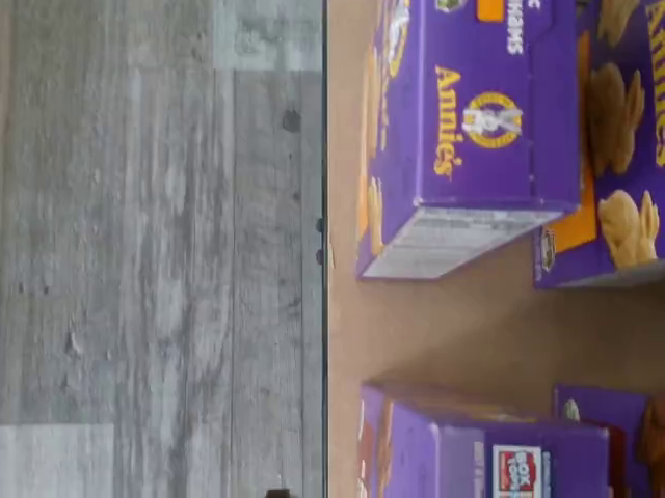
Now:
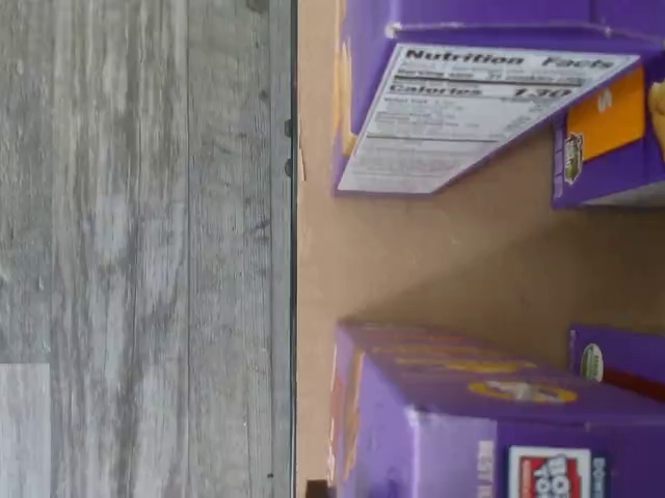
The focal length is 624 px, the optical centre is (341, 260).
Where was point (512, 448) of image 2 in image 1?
[494, 446]
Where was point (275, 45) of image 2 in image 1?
[305, 156]
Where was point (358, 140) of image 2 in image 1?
[386, 247]
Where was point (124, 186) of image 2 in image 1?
[180, 271]
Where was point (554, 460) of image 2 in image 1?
[519, 453]
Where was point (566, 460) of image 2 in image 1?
[526, 453]
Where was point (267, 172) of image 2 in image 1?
[298, 259]
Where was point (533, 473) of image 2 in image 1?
[507, 461]
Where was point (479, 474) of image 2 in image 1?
[475, 462]
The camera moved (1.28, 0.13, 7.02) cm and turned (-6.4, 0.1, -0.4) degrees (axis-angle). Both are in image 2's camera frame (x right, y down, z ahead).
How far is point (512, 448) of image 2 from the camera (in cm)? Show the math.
Match in image 1: (494, 446)
Lens distortion: small
With the camera's turn undone = (494, 446) rotated by (6.4, -0.1, 0.4) degrees = (488, 373)
Shift in y = 373 - 448 = -75 px
Pixels from centre = 373 - 260 = 113 px
Depth = (focal length * move down - pixels from centre * move ahead) / shift = (624 * 0.13 - 113 * 7.02) / (-75) = (81.12 - 793.26) / (-75) = -712.14 / (-75) = 9.5 cm
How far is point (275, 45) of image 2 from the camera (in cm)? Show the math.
Match in image 1: (305, 156)
Lens distortion: small
With the camera's turn undone = (305, 156) rotated by (6.4, -0.1, 0.4) degrees = (304, 82)
Shift in y = 82 - 45 = 37 px
Pixels from centre = 82 - 260 = -178 px
Depth = (focal length * move down - pixels from centre * move ahead) / shift = (624 * 0.13 - (-178) * 7.02) / 37 = (81.12 - (-1249.56)) / 37 = 1330.68 / 37 = 36.0 cm
